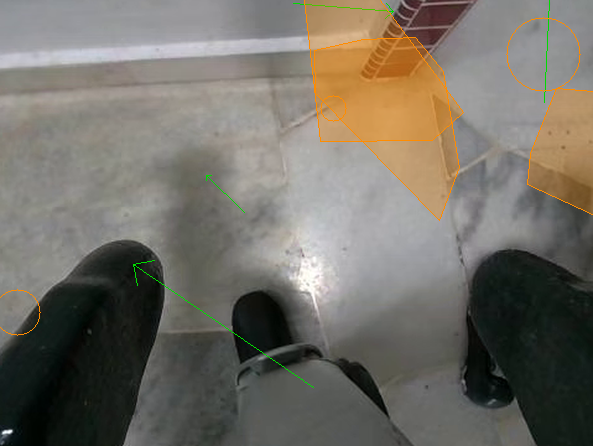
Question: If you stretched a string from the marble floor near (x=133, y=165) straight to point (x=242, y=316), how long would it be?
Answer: 0.240 m.

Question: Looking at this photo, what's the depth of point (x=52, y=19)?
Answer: 0.477 m.

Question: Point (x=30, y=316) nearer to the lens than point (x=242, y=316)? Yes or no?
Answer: Yes.

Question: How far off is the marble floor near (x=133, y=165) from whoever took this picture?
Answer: 0.646 m.

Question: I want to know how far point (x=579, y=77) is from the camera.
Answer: 0.683 m.

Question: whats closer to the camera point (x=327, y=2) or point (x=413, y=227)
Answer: Point (x=327, y=2).

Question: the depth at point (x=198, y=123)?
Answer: 0.653 m.

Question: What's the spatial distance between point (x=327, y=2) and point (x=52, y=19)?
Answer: 0.265 m.

